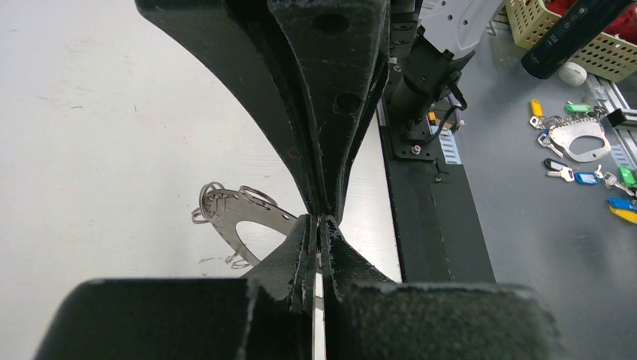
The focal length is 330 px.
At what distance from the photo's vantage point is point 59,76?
429mm

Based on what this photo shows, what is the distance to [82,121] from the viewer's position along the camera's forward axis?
1.335ft

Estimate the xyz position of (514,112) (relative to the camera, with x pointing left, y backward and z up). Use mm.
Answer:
(-357, -604, 132)

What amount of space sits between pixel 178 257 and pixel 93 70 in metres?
0.298

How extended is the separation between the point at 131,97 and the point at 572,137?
745 mm

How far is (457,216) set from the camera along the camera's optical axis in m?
0.466

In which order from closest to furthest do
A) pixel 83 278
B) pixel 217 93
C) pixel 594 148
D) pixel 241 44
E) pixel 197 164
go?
1. pixel 241 44
2. pixel 83 278
3. pixel 197 164
4. pixel 217 93
5. pixel 594 148

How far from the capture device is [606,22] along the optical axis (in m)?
0.559

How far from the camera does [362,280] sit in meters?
0.077

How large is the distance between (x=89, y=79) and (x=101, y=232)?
0.737 ft

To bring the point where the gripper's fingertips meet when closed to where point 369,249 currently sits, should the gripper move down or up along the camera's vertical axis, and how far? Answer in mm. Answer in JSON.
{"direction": "down", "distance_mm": 66}

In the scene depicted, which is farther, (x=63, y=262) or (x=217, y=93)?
(x=217, y=93)

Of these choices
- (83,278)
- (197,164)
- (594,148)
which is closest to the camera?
(83,278)

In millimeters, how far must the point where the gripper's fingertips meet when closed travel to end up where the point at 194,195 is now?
291

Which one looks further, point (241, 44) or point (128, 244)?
point (128, 244)

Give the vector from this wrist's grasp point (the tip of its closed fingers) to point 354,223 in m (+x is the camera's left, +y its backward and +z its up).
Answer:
(-0.043, -0.277, -0.034)

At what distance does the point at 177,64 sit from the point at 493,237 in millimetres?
526

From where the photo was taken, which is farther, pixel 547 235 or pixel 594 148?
pixel 594 148

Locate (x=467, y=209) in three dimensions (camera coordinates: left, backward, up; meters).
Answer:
(-0.212, -0.475, -0.039)

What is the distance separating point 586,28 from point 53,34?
33.92 inches

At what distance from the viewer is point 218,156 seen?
427 mm

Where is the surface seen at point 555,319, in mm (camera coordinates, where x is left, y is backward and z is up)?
(-308, -426, -181)

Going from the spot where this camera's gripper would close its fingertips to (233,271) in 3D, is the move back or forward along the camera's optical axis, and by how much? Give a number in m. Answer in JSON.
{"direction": "forward", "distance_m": 0.216}

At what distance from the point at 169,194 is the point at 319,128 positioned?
334 millimetres

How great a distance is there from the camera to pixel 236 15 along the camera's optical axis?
0.074 metres

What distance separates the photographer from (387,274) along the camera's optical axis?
40.4cm

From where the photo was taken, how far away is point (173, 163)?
1.340 ft
